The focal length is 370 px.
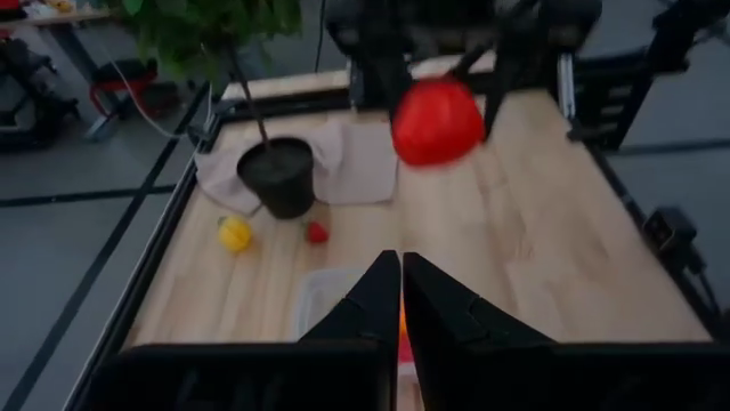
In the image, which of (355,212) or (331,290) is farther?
(355,212)

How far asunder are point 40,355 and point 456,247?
1.76 metres

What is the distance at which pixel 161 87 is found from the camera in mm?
2667

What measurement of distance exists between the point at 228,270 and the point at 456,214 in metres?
0.36

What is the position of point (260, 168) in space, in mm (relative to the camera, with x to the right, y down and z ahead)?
(-169, -64, 583)

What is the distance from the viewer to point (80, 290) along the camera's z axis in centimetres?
163.4

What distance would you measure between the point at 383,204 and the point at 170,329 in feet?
1.19

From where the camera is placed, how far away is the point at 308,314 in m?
0.43

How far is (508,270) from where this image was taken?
507 millimetres

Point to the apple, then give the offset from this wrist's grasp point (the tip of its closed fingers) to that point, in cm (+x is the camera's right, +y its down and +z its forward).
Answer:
(437, 120), offset (3.4, -7.4, 12.1)

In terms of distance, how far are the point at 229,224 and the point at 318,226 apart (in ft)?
0.45

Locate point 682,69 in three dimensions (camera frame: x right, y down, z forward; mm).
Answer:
(662, -294, 769)

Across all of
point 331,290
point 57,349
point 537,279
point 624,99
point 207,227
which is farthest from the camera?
point 57,349

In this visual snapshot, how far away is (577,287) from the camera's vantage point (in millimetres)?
476

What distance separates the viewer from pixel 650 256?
0.49 m

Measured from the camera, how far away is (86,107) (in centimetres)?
278.9

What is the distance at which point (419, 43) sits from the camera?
0.27 metres

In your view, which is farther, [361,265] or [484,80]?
[484,80]
